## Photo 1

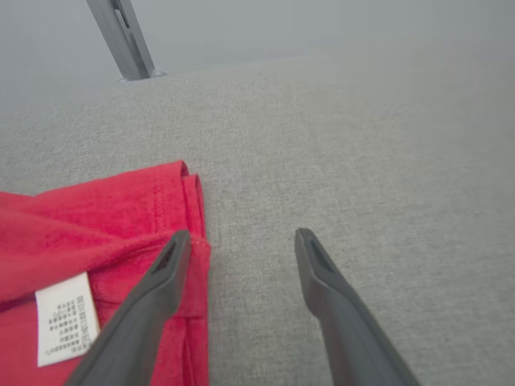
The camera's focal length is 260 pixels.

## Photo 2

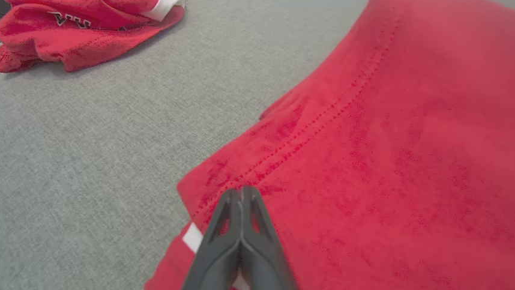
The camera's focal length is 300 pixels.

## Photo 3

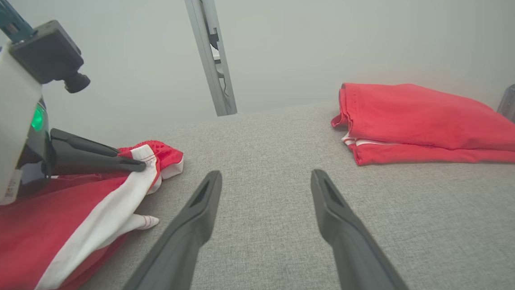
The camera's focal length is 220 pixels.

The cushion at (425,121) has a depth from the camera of 262 mm.
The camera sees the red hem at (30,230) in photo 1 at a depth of 118 mm.
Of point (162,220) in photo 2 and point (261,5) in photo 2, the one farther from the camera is point (261,5) in photo 2.
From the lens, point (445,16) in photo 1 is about 525 mm away.
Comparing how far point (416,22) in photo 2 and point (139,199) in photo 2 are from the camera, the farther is point (139,199) in photo 2.
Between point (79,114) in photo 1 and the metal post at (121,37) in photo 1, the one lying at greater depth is the metal post at (121,37) in photo 1.
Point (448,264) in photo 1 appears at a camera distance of 127 mm.
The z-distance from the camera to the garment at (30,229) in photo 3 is 154 mm.
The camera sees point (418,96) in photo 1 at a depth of 217 mm.
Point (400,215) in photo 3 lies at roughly 195 mm from the camera.
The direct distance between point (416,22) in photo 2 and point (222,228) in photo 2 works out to 103 mm.
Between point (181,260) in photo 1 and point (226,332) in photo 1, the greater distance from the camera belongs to point (226,332) in photo 1.
